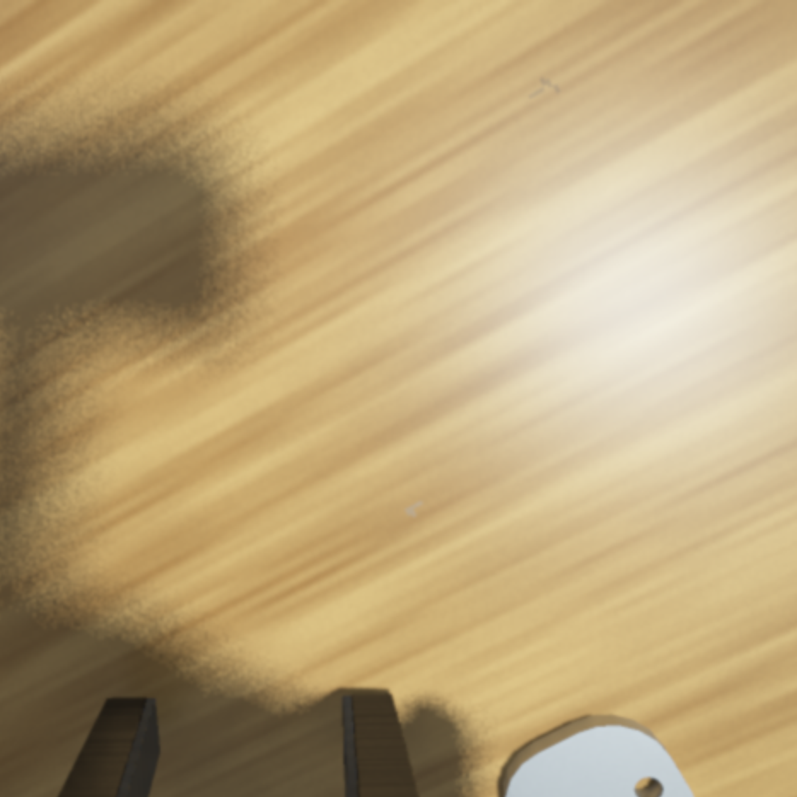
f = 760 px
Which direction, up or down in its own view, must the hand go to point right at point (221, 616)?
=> Up.
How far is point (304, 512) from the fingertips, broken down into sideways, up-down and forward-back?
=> 0.8cm to the right, 3.1cm up, 0.6cm forward.
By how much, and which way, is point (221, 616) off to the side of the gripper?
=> 0.4cm to the left.
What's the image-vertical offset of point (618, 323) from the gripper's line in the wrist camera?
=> 5.8cm up.
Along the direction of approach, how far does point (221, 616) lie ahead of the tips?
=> 0.5cm.
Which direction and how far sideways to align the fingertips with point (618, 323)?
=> 4.9cm to the right.
